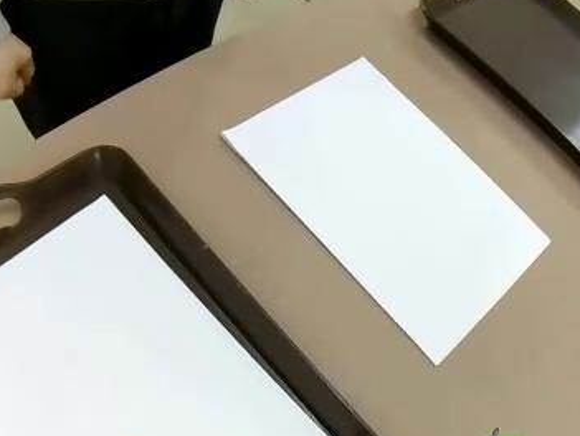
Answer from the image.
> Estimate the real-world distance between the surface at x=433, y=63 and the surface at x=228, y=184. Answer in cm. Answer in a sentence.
Taking depth into account, the surface at x=433, y=63 and the surface at x=228, y=184 are 32.4 centimetres apart.
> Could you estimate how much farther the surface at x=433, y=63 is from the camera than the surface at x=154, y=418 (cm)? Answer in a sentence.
The additional distance from the camera to the surface at x=433, y=63, beyond the surface at x=154, y=418, is 28.4 centimetres.
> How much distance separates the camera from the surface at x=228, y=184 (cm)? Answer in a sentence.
Relative to the camera, the surface at x=228, y=184 sits at a depth of 54.8 centimetres.
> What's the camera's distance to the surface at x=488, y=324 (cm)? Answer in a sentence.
Seen from the camera, the surface at x=488, y=324 lies at a depth of 53.5 centimetres.
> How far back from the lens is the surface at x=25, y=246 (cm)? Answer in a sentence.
The z-distance from the camera to the surface at x=25, y=246 is 46.8 centimetres.
